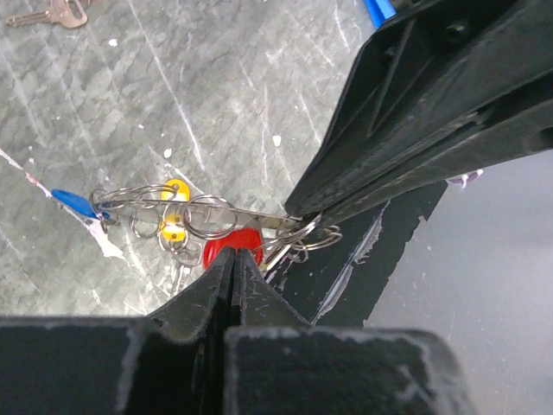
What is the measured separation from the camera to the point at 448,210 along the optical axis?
0.474 meters

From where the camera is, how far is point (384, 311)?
39.7cm

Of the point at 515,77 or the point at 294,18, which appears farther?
the point at 294,18

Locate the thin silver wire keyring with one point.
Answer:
(146, 201)

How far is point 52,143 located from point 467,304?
481 mm

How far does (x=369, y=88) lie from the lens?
0.488 ft

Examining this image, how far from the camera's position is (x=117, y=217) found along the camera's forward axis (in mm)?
271

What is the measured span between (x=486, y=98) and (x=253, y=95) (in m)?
0.264

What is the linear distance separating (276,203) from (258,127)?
72mm

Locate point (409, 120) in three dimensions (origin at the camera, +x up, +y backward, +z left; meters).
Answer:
(0.026, -0.113, -0.039)

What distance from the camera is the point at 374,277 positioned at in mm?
394

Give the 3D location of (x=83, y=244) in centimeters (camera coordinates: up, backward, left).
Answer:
(-2.6, -25.7, 13.8)

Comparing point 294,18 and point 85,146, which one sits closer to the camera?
point 85,146

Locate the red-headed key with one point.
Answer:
[250,243]

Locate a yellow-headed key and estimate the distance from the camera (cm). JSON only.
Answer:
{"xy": [181, 190], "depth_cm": 29.9}

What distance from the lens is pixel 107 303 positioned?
10.26 inches

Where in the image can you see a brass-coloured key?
[55, 14]

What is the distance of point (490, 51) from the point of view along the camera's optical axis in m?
0.098

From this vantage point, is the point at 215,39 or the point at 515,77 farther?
the point at 215,39

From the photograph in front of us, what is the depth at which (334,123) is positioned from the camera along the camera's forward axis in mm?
147

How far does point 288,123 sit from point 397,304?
0.226 m
